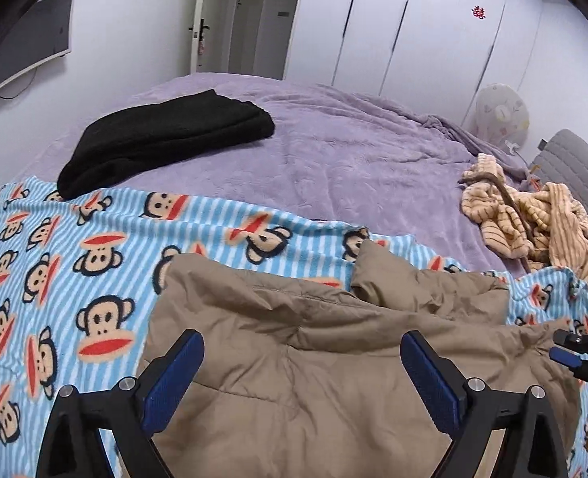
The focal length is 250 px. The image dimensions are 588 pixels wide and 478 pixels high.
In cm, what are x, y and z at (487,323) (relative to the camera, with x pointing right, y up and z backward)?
(23.6, -9.7, -22.2)

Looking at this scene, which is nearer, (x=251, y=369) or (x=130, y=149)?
(x=251, y=369)

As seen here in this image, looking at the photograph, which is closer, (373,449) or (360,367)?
(373,449)

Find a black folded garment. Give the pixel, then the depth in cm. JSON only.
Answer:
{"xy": [165, 139], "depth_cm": 39.0}

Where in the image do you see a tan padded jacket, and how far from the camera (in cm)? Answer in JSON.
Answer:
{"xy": [319, 372], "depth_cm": 18.2}

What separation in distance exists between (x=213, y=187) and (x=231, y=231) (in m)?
0.128

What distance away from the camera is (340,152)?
53.2cm

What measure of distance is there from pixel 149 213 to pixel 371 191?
15.27 inches

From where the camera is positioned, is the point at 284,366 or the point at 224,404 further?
the point at 284,366

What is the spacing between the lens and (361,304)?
0.731ft

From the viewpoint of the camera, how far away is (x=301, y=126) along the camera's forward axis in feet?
1.929

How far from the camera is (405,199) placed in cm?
47.6

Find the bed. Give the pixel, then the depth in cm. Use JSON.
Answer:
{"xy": [339, 155], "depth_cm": 51.9}

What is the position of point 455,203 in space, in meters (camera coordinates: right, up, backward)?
(0.394, 0.097, -0.517)

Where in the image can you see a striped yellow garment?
(541, 224)

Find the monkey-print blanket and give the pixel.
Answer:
(77, 267)

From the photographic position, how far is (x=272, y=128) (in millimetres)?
521

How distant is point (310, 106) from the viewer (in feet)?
2.507

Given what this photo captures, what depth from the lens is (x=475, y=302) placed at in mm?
239

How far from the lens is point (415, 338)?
0.290 ft

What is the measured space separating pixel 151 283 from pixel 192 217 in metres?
0.103

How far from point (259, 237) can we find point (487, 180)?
1.935ft
